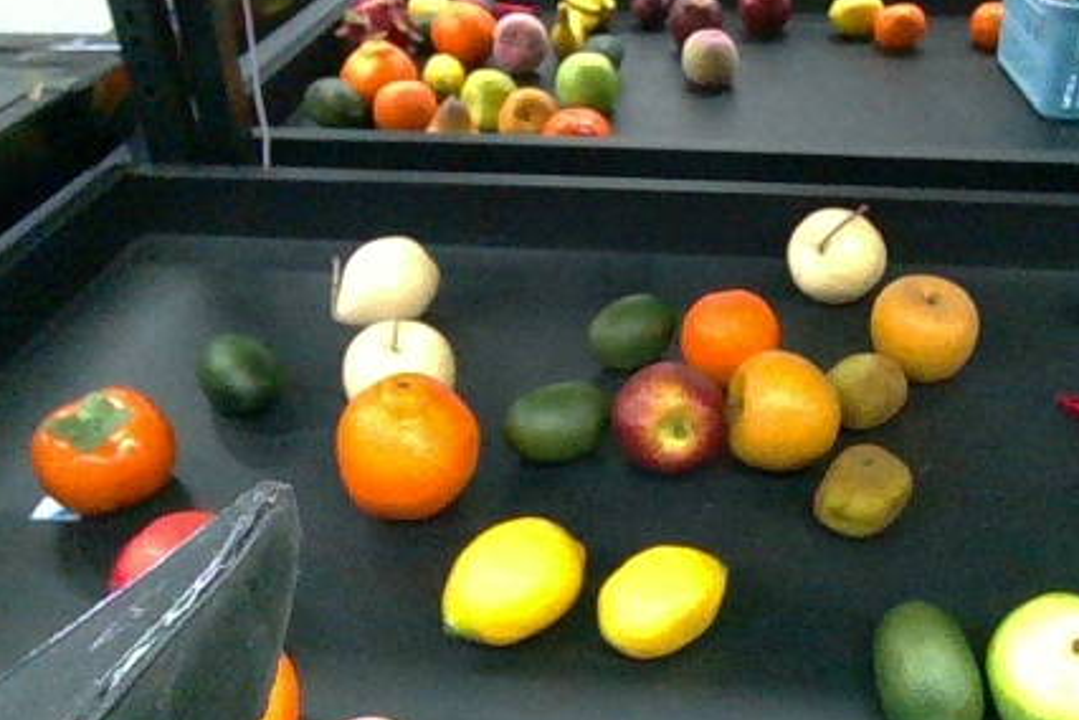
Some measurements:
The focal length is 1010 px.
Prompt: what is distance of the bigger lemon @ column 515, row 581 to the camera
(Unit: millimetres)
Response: 599

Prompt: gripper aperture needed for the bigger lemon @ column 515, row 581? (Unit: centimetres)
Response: 7.6

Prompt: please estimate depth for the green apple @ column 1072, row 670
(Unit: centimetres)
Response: 53.5

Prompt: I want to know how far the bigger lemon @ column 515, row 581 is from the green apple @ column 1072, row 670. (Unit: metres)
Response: 0.313

